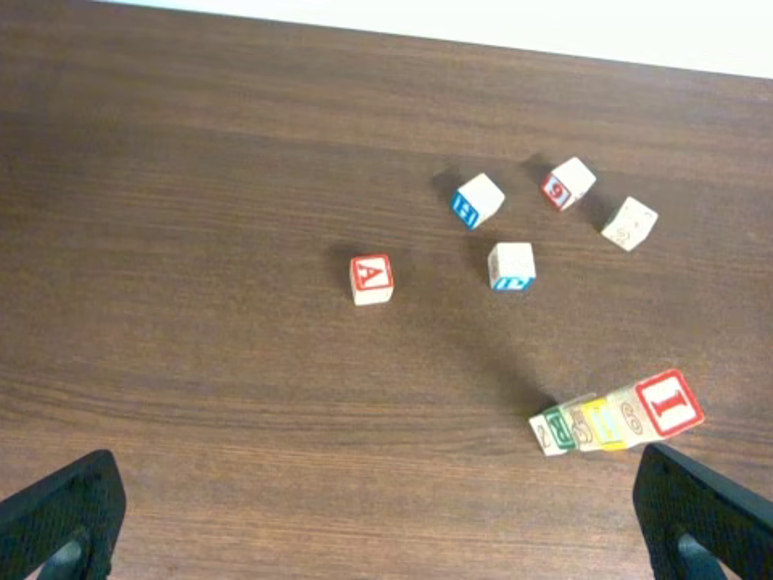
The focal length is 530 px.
How much left-right adjustment before the fingers are lined up with the top block near (480,195)? Report lengths in cm. Answer: right 8.4
Forward gap along the approach axis between gripper tips and the top block near (480,195)? Report lengths in cm. Just the number. Answer: 37.4
